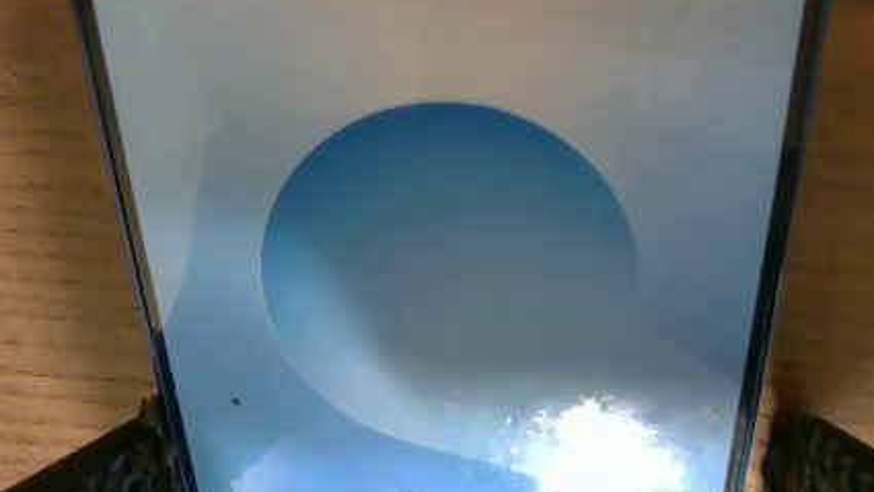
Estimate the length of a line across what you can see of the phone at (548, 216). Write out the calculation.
Physical size ≈ 7.8 cm
Edge pixels: (122, 216), (788, 216)
Size in the image = 788 - 122 = 666 px
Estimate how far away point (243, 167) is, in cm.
7.4
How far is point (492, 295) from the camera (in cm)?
7.9
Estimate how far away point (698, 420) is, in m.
0.085
